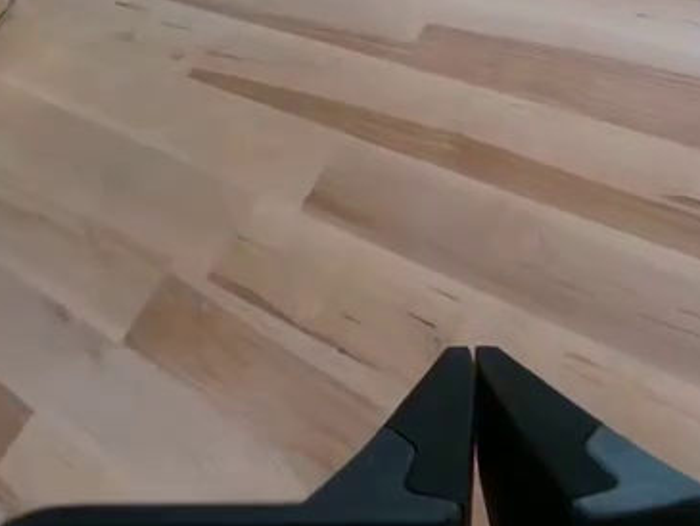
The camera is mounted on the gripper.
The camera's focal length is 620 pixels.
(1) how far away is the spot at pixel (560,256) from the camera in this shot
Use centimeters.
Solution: Somewhere near 23.4 centimeters.
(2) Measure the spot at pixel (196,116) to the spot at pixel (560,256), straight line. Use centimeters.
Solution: Straight line: 20.8 centimeters.
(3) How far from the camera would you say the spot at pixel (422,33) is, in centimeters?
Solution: Roughly 30.7 centimeters.
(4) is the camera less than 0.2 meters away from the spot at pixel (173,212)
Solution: No
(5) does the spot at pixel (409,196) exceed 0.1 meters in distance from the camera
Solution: Yes
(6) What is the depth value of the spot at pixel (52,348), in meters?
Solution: Estimated at 0.309 meters.
